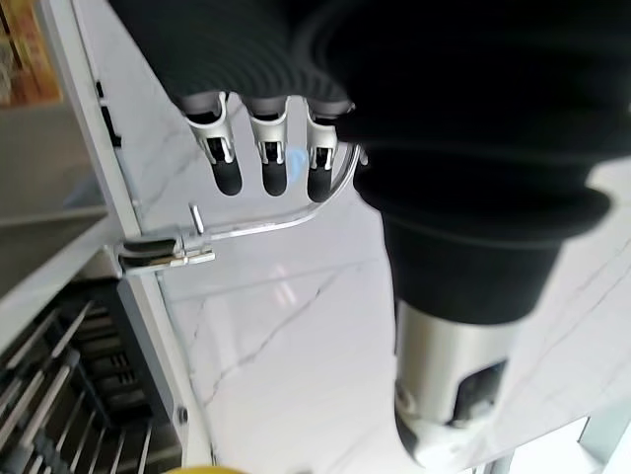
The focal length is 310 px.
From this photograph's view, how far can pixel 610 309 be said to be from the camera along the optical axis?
0.918 metres

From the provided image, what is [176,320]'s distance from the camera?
1.727 feet

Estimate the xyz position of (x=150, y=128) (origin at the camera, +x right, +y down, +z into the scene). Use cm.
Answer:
(-22.9, -17.3, 41.6)

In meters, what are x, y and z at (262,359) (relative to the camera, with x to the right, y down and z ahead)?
(-0.113, 0.208, 0.612)

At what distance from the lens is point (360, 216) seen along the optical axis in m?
0.560

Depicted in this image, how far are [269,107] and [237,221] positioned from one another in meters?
0.392

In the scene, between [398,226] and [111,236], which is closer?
[398,226]

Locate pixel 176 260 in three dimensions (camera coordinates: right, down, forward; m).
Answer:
(-0.162, 0.005, 0.349)

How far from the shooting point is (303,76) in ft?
0.213

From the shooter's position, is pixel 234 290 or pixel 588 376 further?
pixel 588 376

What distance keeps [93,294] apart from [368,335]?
513 mm

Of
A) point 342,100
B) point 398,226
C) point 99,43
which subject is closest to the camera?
point 398,226

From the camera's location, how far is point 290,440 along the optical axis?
71.9 cm

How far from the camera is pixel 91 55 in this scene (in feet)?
1.212

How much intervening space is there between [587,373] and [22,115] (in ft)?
4.917

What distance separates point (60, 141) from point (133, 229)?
0.138 metres

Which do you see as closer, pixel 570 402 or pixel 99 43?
pixel 99 43

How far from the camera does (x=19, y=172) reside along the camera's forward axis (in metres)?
0.299

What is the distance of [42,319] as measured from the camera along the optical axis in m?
0.294

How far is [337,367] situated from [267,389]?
6.17 inches

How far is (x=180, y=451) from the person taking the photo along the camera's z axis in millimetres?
428

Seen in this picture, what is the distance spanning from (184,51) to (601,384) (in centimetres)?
155.5

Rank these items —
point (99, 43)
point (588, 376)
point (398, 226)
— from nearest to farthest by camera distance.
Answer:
point (398, 226) < point (99, 43) < point (588, 376)
